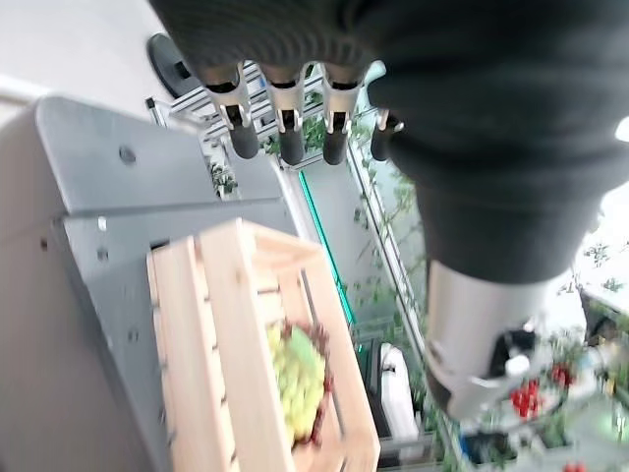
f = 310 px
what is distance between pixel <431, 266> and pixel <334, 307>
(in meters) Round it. 0.50
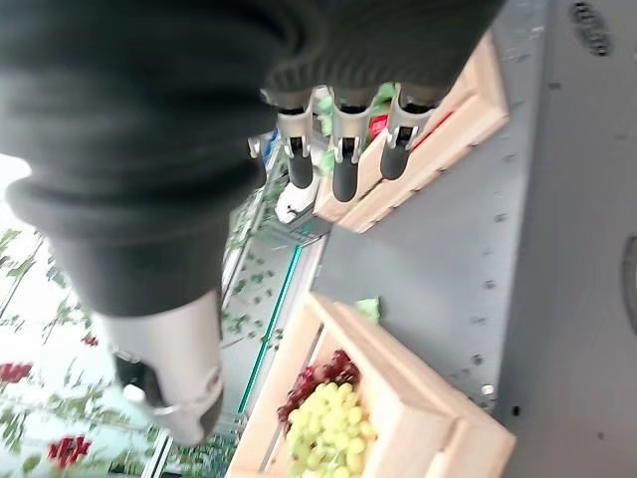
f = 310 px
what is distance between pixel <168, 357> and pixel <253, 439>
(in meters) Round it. 0.55
